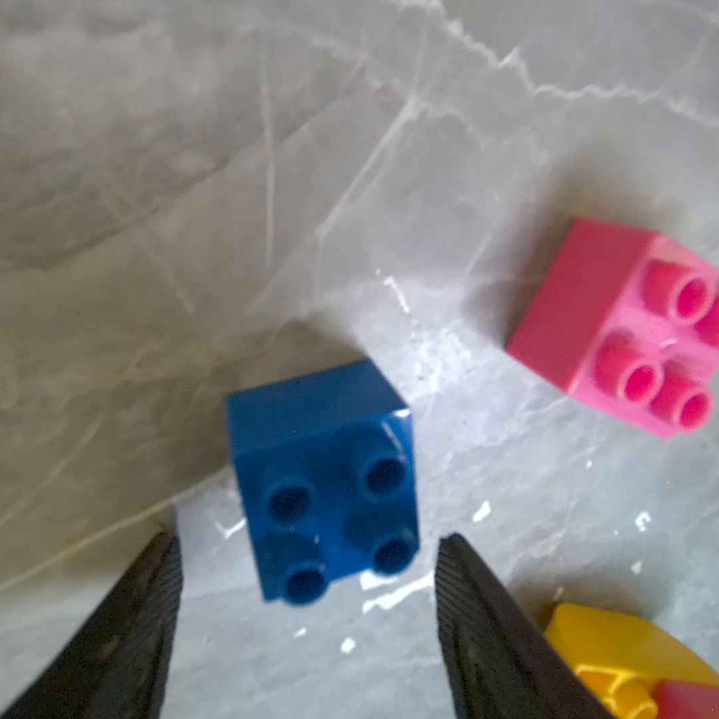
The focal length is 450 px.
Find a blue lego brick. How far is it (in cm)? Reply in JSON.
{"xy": [322, 430], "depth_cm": 7.4}
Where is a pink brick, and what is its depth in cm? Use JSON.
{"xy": [634, 321], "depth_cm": 8.5}
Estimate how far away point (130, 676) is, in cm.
7.2
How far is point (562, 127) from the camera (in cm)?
8.8
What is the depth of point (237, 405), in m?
0.09
